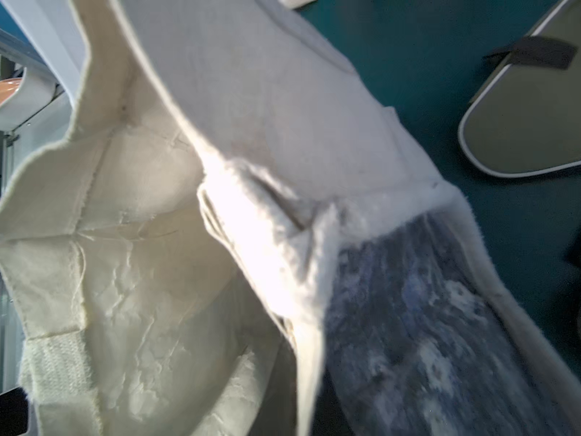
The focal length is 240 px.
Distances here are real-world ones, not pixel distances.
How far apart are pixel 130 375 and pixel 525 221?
1.191 feet

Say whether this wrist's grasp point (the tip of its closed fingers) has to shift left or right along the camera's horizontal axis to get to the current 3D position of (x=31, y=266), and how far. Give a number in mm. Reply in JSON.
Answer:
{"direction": "left", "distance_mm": 131}

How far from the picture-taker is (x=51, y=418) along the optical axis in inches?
5.60

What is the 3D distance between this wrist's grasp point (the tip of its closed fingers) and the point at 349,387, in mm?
125

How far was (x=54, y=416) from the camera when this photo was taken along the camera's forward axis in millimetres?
143

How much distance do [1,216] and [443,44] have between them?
418mm

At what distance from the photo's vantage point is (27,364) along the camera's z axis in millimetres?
135

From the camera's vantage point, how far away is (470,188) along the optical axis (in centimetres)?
26.7

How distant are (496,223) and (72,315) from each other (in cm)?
35.9

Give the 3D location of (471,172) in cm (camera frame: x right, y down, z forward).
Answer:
(19.9, -4.7, 26.8)

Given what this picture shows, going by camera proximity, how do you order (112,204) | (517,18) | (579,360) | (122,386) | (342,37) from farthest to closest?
(342,37), (517,18), (579,360), (122,386), (112,204)

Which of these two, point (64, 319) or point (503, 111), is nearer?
point (64, 319)

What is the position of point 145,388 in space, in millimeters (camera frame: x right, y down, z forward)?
(-100, 109, 171)

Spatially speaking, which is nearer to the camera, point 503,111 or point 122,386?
point 122,386

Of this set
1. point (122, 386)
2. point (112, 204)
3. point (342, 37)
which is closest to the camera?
point (112, 204)

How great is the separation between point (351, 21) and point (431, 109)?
0.174 m

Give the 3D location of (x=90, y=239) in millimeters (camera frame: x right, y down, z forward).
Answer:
(-114, 11, 139)

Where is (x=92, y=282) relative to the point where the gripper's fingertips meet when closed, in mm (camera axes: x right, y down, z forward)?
(-115, -13, 45)

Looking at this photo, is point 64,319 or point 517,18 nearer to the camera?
point 64,319

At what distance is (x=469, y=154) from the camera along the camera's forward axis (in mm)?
263

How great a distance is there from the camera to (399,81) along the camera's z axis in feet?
1.016

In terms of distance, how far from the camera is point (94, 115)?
9.0 centimetres

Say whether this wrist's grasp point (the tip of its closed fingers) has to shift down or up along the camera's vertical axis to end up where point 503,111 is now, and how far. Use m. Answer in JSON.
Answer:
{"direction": "up", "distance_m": 0.152}

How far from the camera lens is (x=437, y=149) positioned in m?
0.283

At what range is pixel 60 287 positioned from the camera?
0.437ft

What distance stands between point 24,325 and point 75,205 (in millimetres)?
66

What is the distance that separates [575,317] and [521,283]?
4.5cm
